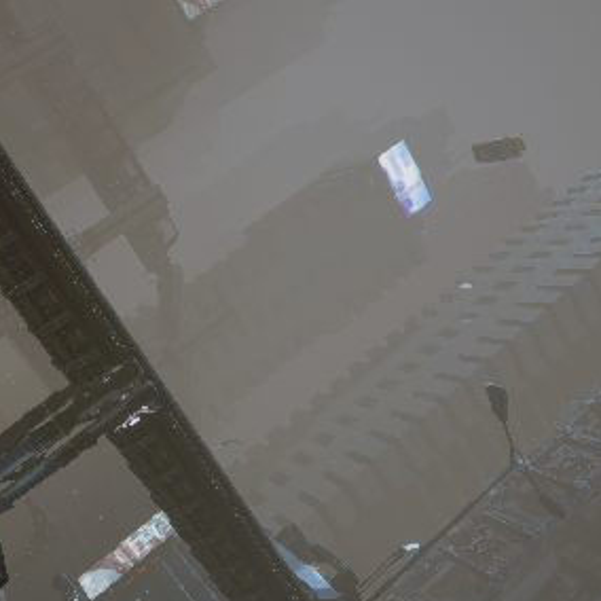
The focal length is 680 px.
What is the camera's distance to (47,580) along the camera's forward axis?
3898 cm

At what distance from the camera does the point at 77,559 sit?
39997mm

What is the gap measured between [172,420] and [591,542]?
3122 cm

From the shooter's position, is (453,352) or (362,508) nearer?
(362,508)

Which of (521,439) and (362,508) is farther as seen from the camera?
(521,439)

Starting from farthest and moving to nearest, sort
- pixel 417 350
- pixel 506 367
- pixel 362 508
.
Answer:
pixel 417 350
pixel 506 367
pixel 362 508

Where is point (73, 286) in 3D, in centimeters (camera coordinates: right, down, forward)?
(-648, -34, 1844)

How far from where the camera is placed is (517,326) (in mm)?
68466

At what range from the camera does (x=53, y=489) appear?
51152mm

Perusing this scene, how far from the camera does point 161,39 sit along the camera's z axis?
79.5 meters

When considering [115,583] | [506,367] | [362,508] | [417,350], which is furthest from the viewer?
[417,350]

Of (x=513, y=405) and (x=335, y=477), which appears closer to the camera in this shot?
(x=335, y=477)

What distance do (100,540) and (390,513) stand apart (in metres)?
29.1

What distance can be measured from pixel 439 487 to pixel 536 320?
18.7 meters

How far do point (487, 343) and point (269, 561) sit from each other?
48.1m

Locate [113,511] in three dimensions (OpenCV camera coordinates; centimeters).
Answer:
(-1256, 1407, 4293)

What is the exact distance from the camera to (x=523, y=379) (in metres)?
69.8

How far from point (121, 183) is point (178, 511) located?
5120 centimetres

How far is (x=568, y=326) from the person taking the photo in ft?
231

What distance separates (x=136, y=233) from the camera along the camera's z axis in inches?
2665

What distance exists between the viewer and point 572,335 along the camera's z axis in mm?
70746

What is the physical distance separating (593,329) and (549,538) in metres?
33.4

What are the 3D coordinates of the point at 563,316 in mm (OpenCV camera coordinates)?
(25148, 1897, 70019)
